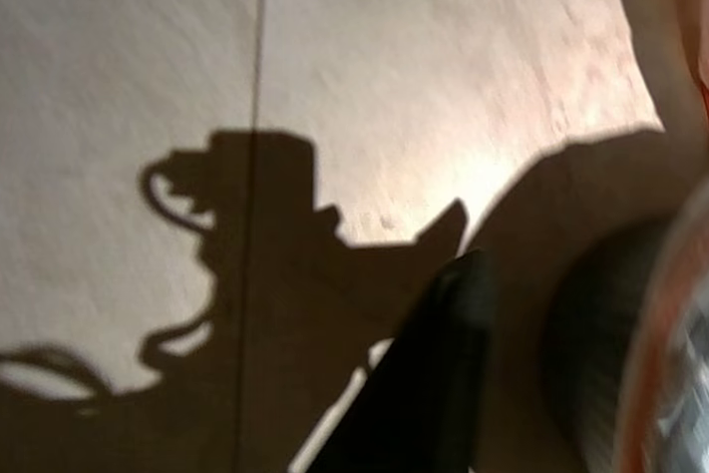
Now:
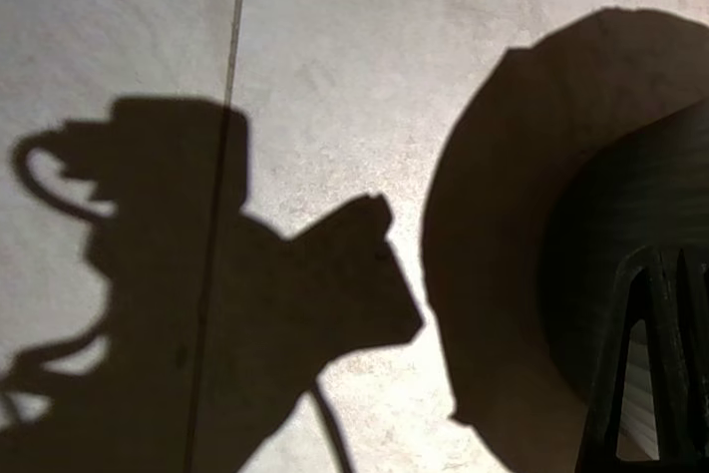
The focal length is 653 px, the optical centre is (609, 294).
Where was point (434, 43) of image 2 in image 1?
[423, 42]
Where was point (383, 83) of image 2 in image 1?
[381, 79]
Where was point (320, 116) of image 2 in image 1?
[331, 109]
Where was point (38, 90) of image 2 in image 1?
[111, 101]
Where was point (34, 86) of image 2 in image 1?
[108, 98]
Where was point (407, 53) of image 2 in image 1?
[400, 52]
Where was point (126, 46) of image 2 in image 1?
[175, 62]
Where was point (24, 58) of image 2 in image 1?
[100, 77]
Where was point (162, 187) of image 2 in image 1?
[207, 174]
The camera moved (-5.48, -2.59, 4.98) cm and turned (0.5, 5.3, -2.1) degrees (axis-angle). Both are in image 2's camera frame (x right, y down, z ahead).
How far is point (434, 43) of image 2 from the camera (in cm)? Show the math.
Match in image 1: (423, 42)
Lens distortion: small
With the camera's turn undone = (423, 42) rotated by (-0.5, -5.3, 2.1) degrees = (366, 33)
Shift in x = 366 - 434 = -68 px
Pixels from centre = 366 - 609 = -243 px
Depth = (focal length * move right - pixels from centre * move ahead) / shift = (653 * (-5.48) - (-243) * 4.98) / (-68) = (-3578.44 - (-1210.14)) / (-68) = -2368.3 / (-68) = 34.8 cm
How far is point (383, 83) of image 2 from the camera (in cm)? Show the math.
Match in image 1: (381, 79)
Lens distortion: small
With the camera's turn undone = (381, 79) rotated by (-0.5, -5.3, 2.1) degrees = (320, 68)
Shift in x = 320 - 383 = -63 px
Pixels from centre = 320 - 609 = -289 px
Depth = (focal length * move right - pixels from centre * move ahead) / shift = (653 * (-5.48) - (-289) * 4.98) / (-63) = (-3578.44 - (-1439.22)) / (-63) = -2139.22 / (-63) = 34.0 cm
